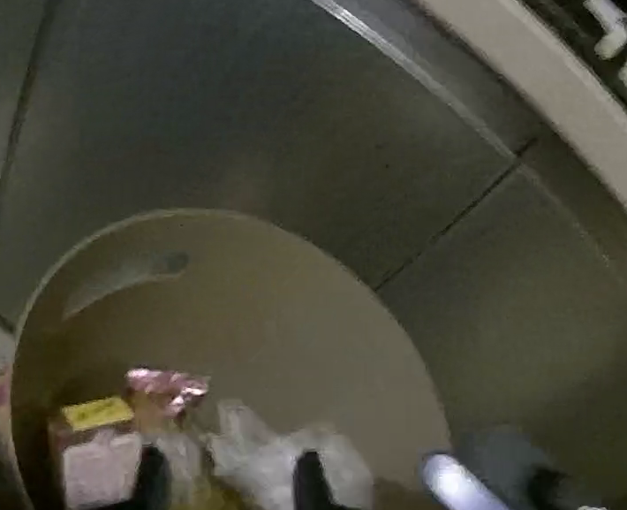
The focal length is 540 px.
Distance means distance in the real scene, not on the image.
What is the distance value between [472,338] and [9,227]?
20.31 inches

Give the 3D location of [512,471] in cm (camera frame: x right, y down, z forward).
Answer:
(5.6, 5.6, 13.3)

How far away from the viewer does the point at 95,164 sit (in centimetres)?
48.2

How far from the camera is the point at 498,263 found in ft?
1.345

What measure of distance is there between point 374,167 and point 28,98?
331 millimetres

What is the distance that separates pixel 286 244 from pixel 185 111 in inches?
7.83

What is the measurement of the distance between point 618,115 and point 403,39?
152 mm

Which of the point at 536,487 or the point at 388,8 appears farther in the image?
the point at 388,8

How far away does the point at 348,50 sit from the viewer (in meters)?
0.361

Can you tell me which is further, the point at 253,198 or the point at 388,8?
the point at 253,198

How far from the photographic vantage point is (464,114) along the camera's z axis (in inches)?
14.16

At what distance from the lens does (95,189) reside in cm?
50.0

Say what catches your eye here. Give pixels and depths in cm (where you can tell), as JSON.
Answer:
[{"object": "small box", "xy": [97, 446], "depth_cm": 26.1}, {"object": "white tissue", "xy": [278, 482]}, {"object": "round beige bin", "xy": [221, 230], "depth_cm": 26.8}]

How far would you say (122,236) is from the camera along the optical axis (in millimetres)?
227

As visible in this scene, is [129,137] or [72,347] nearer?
[72,347]

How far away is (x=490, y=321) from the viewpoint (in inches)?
17.27

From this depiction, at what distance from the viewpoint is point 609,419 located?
448 mm

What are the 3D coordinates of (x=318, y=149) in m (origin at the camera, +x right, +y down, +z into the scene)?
(0.005, -0.079, 0.408)
